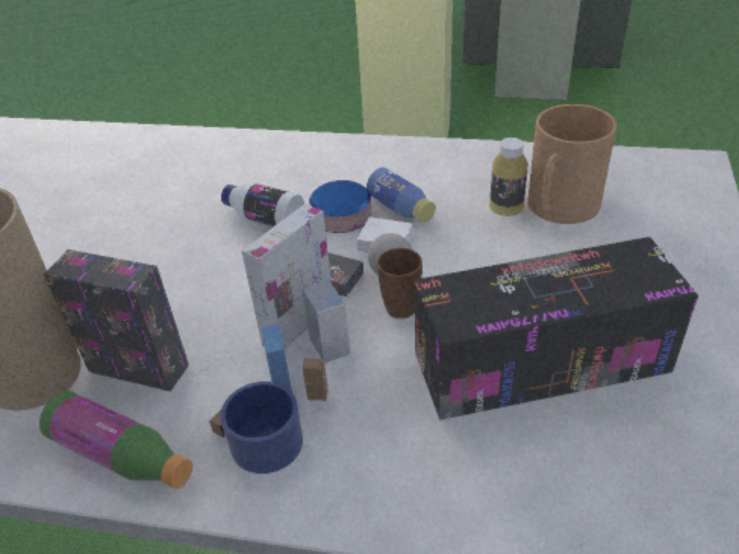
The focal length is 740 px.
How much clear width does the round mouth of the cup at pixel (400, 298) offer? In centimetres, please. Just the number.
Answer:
4.8
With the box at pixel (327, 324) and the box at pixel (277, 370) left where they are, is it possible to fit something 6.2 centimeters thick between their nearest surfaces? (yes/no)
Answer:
No.
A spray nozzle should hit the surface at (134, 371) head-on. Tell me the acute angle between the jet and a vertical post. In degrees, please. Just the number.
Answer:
90
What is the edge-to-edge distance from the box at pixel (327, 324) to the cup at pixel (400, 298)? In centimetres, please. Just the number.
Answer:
5.9
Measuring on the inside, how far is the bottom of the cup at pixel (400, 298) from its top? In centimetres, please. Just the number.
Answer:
6.5
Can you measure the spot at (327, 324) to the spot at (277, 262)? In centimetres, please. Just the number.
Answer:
8.5
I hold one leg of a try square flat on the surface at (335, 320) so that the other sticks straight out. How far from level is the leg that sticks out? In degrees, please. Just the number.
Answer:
0
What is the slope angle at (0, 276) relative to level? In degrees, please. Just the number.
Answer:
89
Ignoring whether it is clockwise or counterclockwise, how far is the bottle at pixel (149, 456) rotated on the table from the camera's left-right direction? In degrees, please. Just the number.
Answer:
29
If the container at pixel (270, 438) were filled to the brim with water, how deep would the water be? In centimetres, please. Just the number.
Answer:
4.8
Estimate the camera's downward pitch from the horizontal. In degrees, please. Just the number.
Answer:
40
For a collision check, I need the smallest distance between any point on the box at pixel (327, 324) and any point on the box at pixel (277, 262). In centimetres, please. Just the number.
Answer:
1.2
